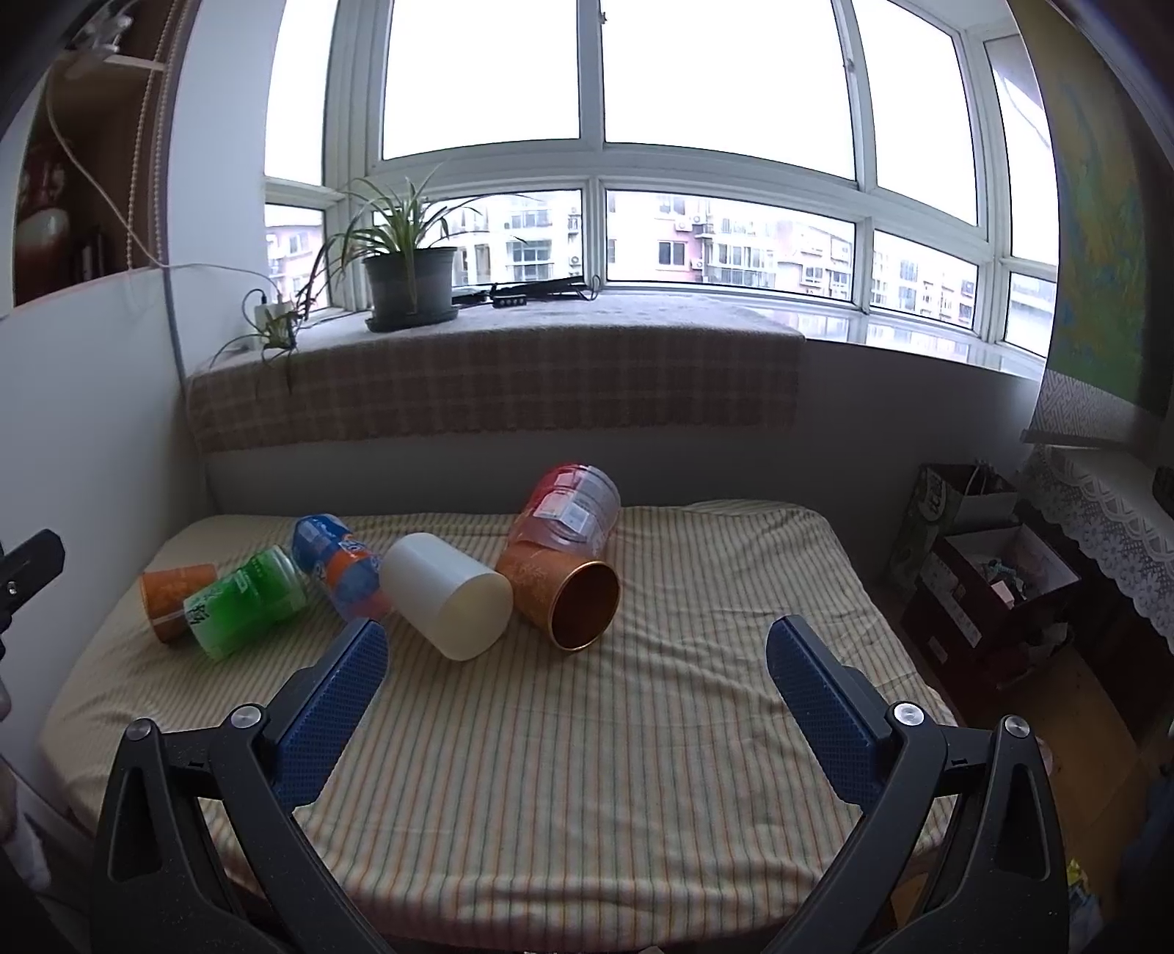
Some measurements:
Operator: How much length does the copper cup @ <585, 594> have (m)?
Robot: 0.100
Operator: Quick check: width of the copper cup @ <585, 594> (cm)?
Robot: 6.1
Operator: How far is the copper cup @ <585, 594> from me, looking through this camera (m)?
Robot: 0.354
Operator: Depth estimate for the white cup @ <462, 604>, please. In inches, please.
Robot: 11.8
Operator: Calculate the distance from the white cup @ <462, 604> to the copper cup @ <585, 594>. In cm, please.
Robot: 10.1
